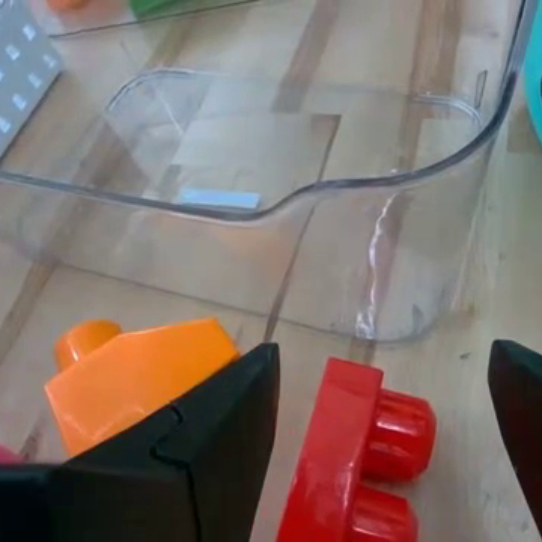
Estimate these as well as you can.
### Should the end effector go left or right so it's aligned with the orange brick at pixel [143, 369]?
Left, as far as I can tell.

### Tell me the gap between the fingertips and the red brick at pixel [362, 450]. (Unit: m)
It's 0.05 m.

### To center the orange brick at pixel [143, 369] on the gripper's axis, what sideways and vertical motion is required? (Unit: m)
Shift 0.08 m left and 0.03 m down.

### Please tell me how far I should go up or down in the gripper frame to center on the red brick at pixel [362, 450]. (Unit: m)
The gripper should go 0.04 m down.

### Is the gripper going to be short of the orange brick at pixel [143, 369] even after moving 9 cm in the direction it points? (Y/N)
N

